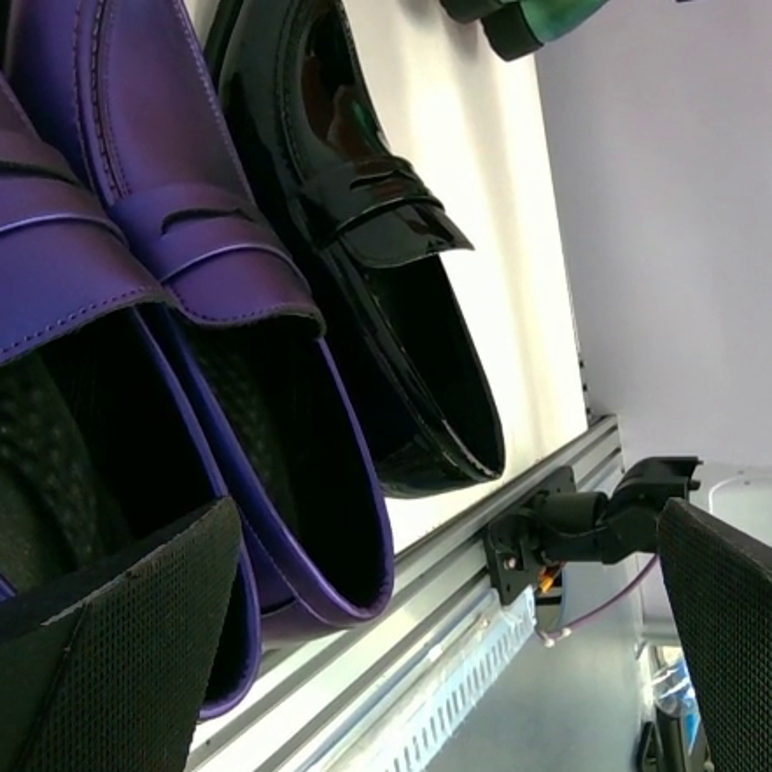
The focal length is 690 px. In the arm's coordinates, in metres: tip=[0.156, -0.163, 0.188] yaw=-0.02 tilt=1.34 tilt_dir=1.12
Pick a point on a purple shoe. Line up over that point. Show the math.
Purple shoe: pixel (128, 105)
Going straight down, the gripper lands at: (60, 526)
Error right in the picture ≈ -0.005 m, after correcting for the viewing angle (in raw pixels, the point is right of the landing spot)
Error up in the picture ≈ 0.141 m
Picture right, in the arm's axes = (cos(yaw), sin(yaw)) = (cos(-0.02), sin(-0.02)) = (1.000, -0.020)
Picture up, in the arm's axes = (-sin(yaw), cos(yaw)) = (0.020, 1.000)
Move = error right × picture right + error up × picture up = -0.005 × (1.000, -0.020) + 0.141 × (0.020, 1.000) = (-0.002, 0.141) m
Target = tip + move = (0.156, -0.163) + (-0.002, 0.141) = (0.154, -0.022) m
Length of the move = √((-0.002)² + 0.141²) = 0.141 m
Lined up already (within 0.02 m)? 0.141 ≥ 0.02, so no
